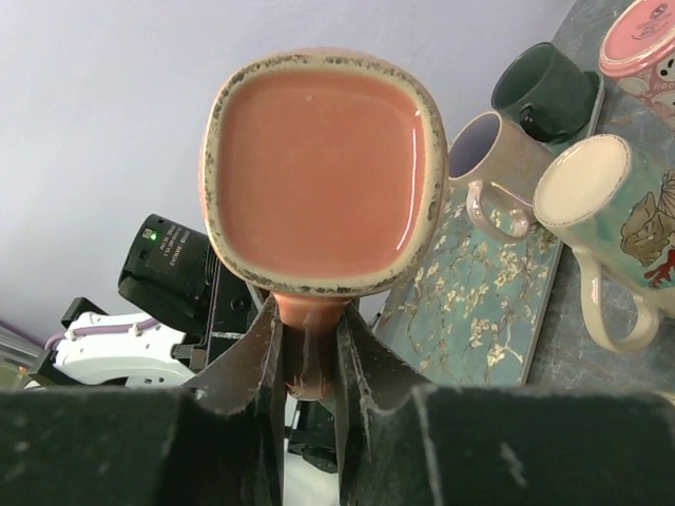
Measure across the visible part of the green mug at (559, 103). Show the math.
Actual size ~ 11.8 cm
Opposite edges: (510, 66), (586, 123)
Size in pixels = sqrt((586 - 510)**2 + (123 - 66)**2) = 95 px
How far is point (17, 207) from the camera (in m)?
0.70
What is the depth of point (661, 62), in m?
0.34
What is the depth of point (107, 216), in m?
0.73
